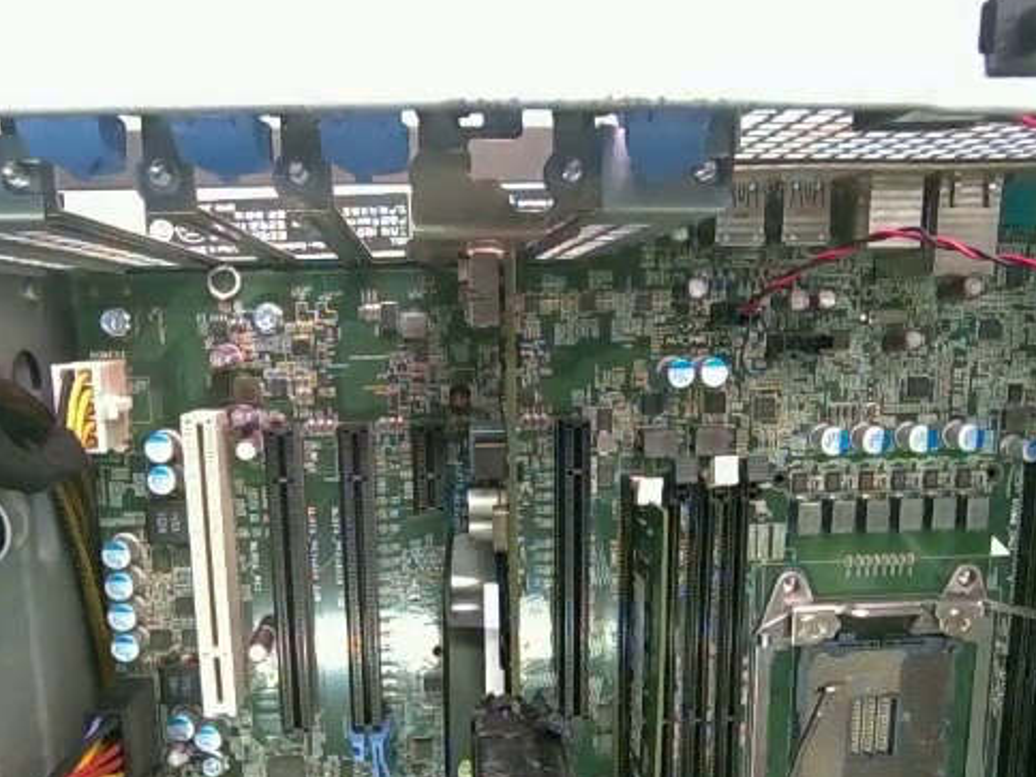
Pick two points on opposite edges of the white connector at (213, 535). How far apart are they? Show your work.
Actual size ≈ 8.5 cm
Opposite edges: (203, 409), (227, 712)
Size in the image = √((227 - 203)² + (712 - 409)²) = 304 px
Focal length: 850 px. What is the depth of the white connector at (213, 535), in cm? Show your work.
Depth = focal length × actual size / size in the image = 850 × 8.5 / 304 = 23.8 cm
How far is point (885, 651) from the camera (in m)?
0.257
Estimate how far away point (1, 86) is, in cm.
8.1
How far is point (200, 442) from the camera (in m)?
0.225
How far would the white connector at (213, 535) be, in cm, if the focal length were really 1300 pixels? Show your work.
Depth = focal length × actual size / size in the image = 1300 × 8.5 / 304 = 36.3 cm
